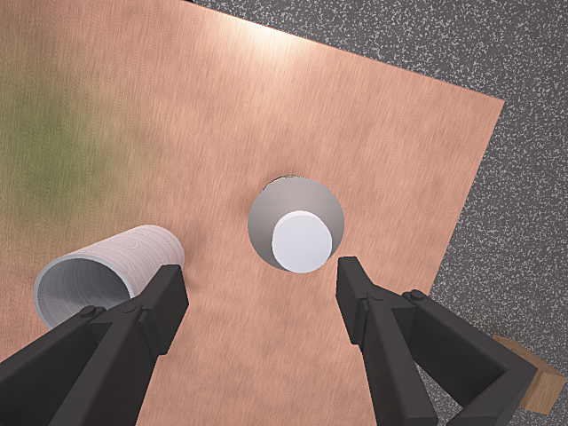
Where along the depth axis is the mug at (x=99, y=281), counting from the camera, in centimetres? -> 22.4 cm
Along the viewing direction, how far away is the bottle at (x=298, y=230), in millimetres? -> 119 mm
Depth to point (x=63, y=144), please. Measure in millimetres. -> 237 mm
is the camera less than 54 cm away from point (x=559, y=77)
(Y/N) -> N
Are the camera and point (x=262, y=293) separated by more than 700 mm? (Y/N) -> N
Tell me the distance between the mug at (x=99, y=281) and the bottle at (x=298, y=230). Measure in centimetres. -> 21.5 cm
